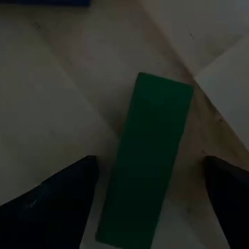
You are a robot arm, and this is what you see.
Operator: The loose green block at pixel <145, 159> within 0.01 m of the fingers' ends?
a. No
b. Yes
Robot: a
